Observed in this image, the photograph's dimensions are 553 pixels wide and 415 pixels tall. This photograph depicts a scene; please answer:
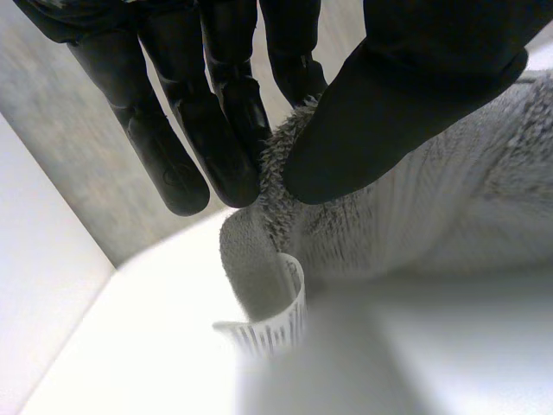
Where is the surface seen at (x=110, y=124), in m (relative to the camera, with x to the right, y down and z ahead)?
(-0.288, -0.147, 0.582)

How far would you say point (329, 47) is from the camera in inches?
23.51

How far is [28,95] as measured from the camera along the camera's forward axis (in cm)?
55.1

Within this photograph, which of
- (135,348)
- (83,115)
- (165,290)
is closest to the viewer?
(135,348)

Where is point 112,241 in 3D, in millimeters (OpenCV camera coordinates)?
(-312, 59, 640)

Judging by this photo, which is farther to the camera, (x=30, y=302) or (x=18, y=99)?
(x=18, y=99)

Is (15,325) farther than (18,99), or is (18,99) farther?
(18,99)

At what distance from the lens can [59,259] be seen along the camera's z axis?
1.649 feet

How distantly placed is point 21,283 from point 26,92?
1.072 ft

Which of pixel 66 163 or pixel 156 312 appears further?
pixel 66 163

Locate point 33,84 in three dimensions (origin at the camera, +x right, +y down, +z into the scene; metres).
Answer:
(-0.398, -0.205, 0.547)

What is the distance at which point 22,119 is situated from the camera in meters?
0.56

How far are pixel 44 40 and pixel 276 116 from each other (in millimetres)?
389

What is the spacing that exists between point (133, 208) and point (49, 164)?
0.513 ft

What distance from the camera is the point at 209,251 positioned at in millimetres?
507

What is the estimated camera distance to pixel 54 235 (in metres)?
0.52

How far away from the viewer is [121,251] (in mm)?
645

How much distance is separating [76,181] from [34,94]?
0.504 ft

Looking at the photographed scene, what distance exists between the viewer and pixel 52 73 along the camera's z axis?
54.7 cm

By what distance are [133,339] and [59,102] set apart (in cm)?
42.4

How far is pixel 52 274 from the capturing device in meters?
0.47

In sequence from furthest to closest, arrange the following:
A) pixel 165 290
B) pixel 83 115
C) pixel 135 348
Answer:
1. pixel 83 115
2. pixel 165 290
3. pixel 135 348

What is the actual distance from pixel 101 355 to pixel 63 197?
350 mm
